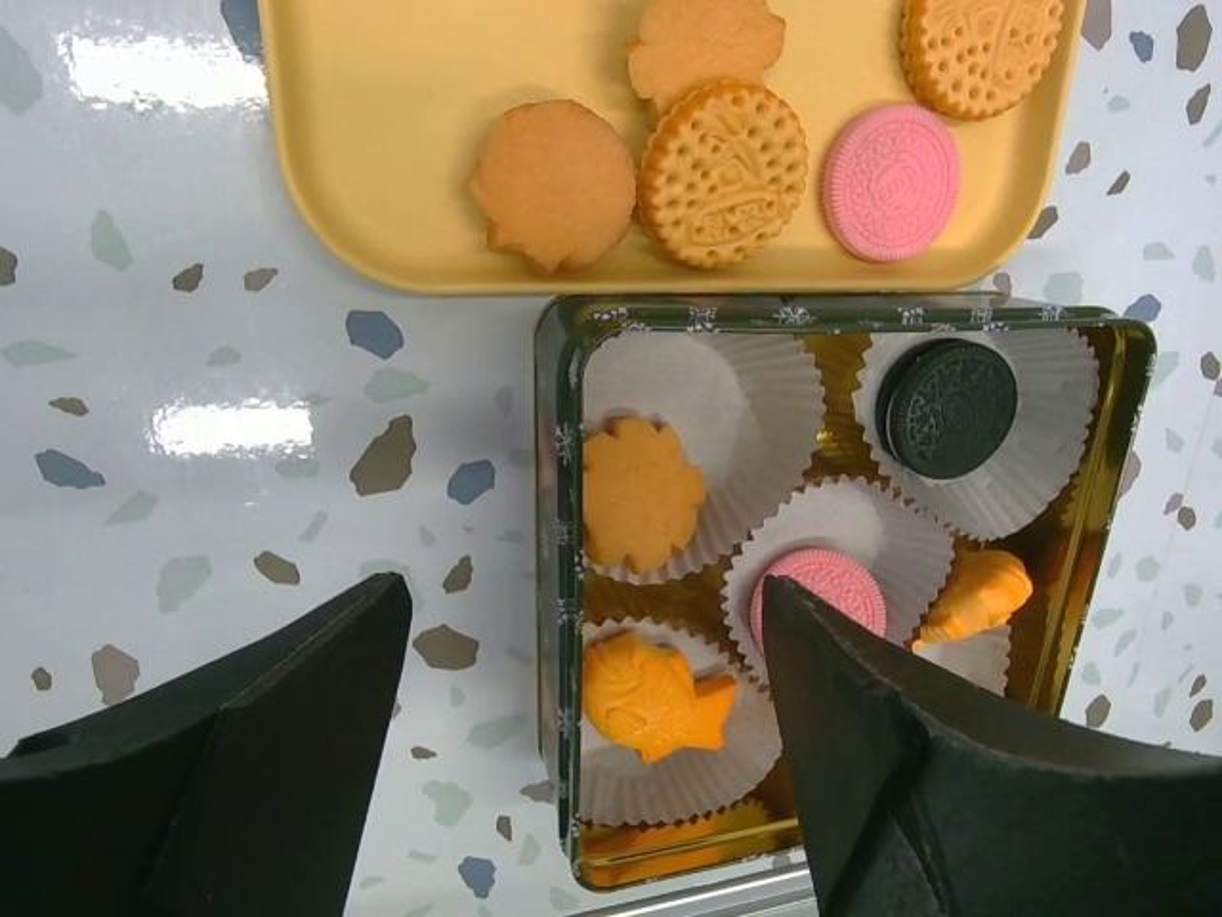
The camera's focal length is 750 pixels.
Measured from the camera, the tan scalloped cookie seen at (978, 56) is 0.208 m away.
The span of the orange cookie seen at (554, 180) from edge to edge is 0.039 m.
